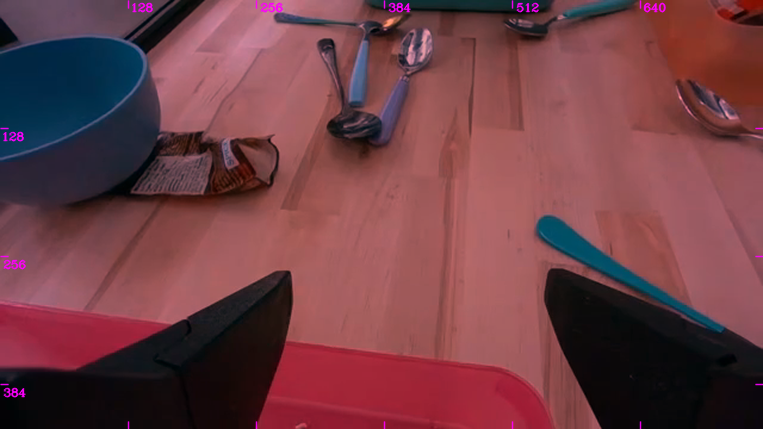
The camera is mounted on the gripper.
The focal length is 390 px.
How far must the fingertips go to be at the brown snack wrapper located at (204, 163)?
244 mm

